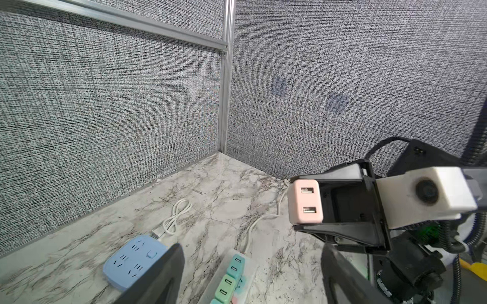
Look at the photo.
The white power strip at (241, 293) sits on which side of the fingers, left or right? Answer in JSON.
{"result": "left"}
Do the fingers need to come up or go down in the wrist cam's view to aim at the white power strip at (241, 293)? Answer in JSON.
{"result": "down"}
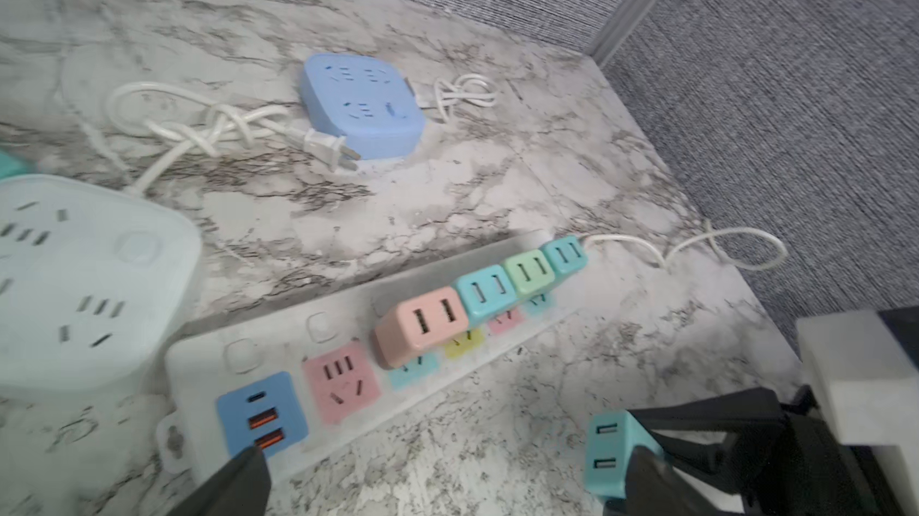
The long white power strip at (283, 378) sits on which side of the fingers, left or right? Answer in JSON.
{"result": "left"}
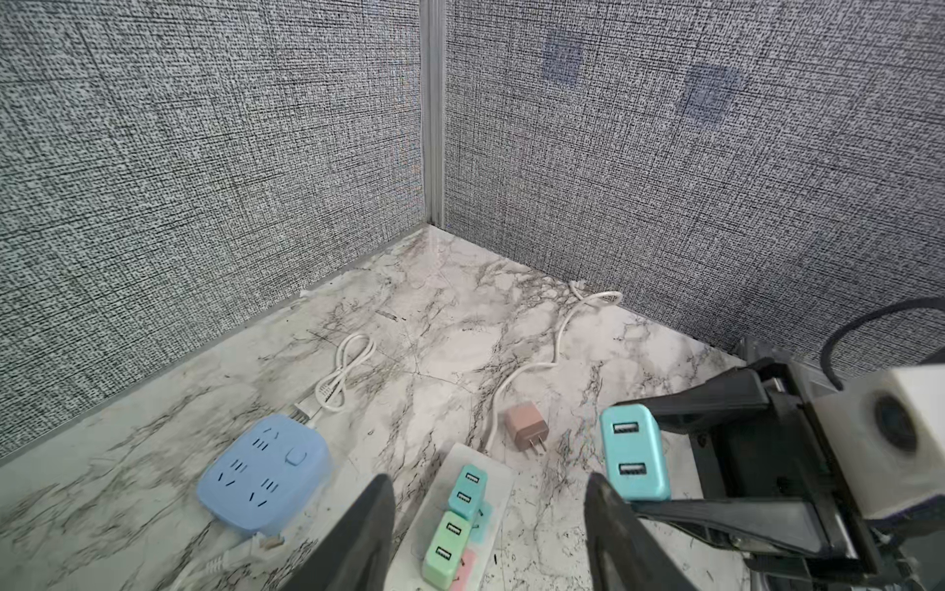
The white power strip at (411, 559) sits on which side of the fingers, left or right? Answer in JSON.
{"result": "left"}
